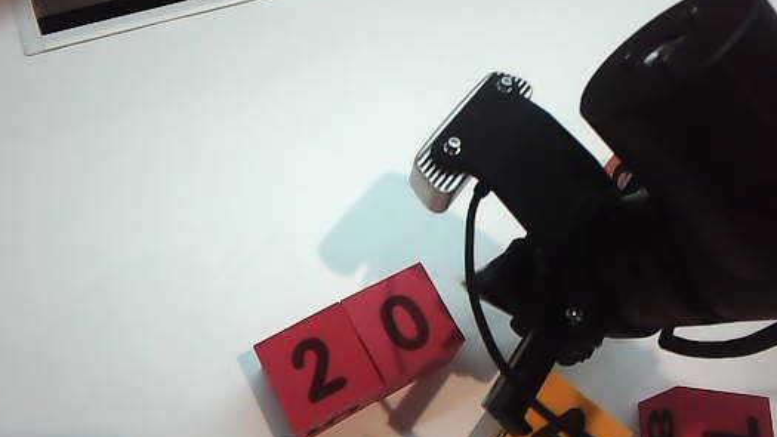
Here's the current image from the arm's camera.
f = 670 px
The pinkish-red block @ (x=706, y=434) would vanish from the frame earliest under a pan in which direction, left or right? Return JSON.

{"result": "left"}

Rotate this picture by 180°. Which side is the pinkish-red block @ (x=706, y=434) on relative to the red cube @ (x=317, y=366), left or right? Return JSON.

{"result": "left"}

